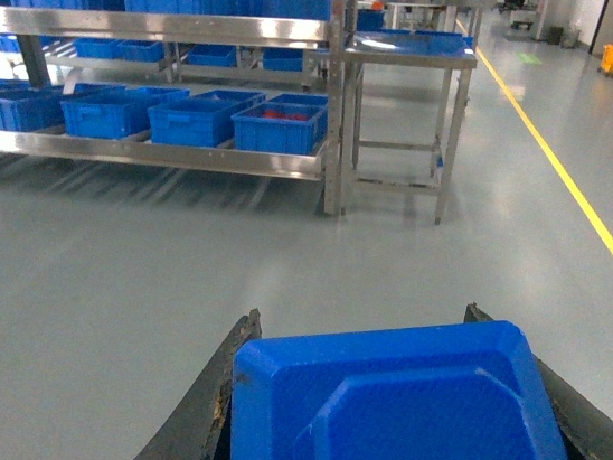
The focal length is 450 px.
Verify: the spot at pixel [21, 16] has smaller depth from the camera than the spot at pixel [265, 388]. Return JSON.
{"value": false}
Measure how far the spot at pixel [265, 388] and the spot at pixel [24, 115] are from each other. In millimetres, please. Return JSON.
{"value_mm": 2544}
Work out how far the spot at pixel [253, 394] is from the camera's viewpoint. In millimetres, please. Return JSON.
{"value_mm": 64}
distance camera the spot at pixel [373, 404]
In millimetres, please. Return JSON.
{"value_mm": 60}
